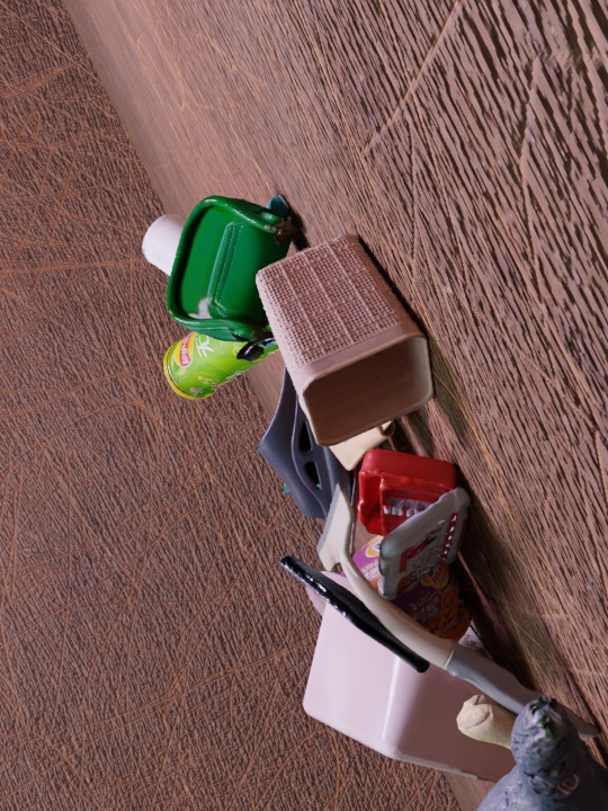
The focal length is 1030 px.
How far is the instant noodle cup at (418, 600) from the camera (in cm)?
101.0
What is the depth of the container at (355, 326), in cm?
72.3
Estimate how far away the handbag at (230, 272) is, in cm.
95.8
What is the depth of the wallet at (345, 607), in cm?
81.5
